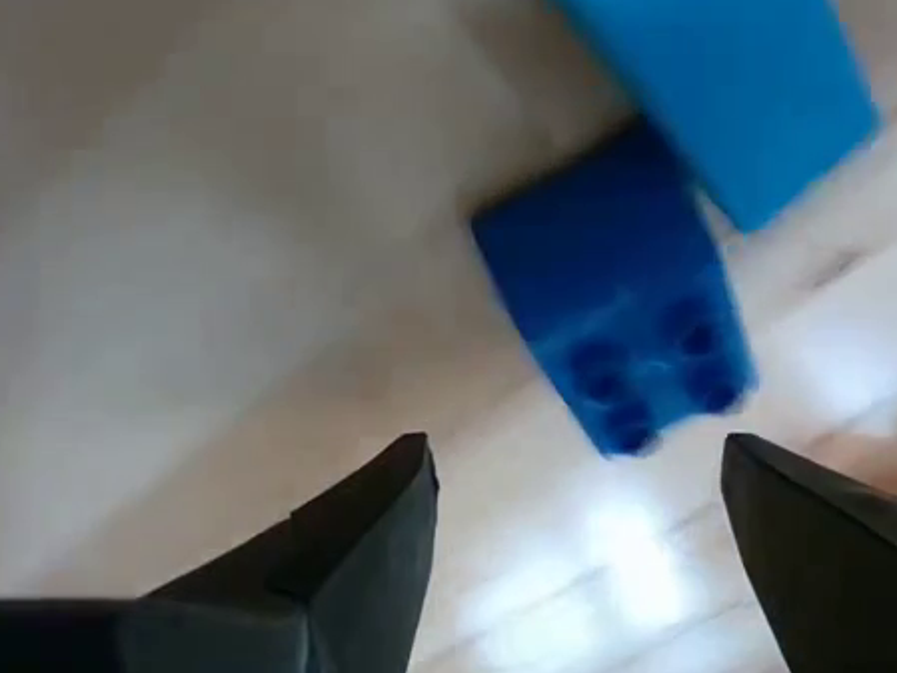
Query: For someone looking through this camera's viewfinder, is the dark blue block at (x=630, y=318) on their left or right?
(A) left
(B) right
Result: (B) right
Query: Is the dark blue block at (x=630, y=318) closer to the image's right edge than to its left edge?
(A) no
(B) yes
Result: (B) yes
